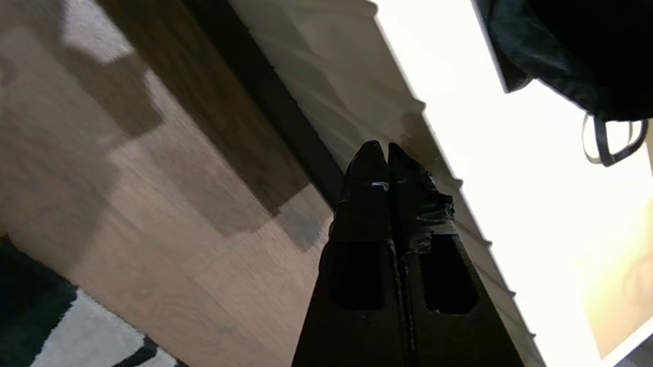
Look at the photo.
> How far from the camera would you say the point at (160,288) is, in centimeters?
It's 55.1 centimeters away.
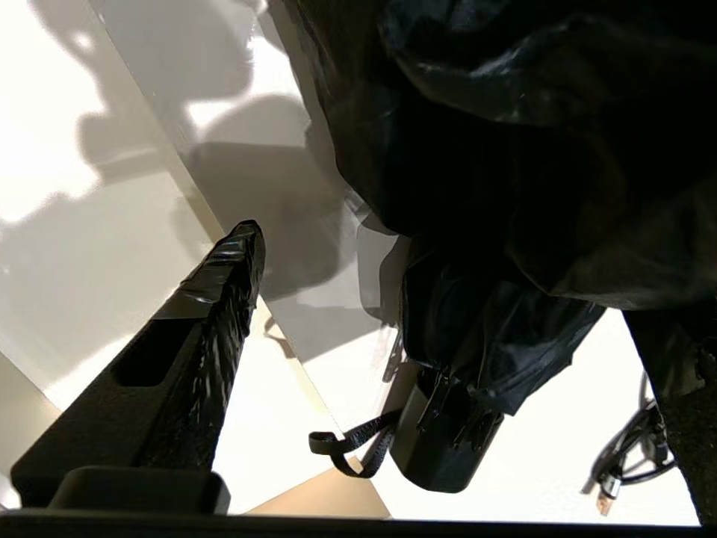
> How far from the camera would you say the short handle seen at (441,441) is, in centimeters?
It's 18.1 centimeters away.
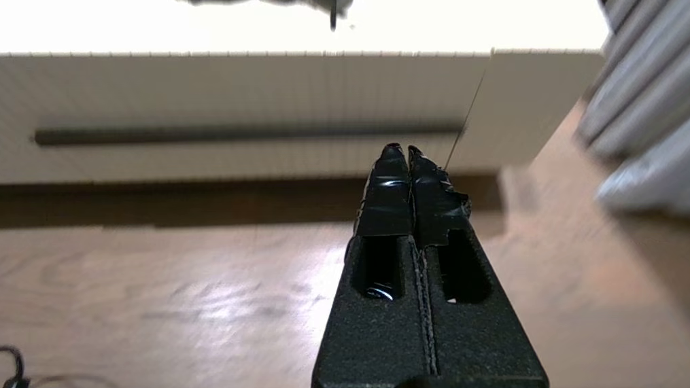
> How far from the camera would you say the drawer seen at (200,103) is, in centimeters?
It's 57.2 centimeters away.
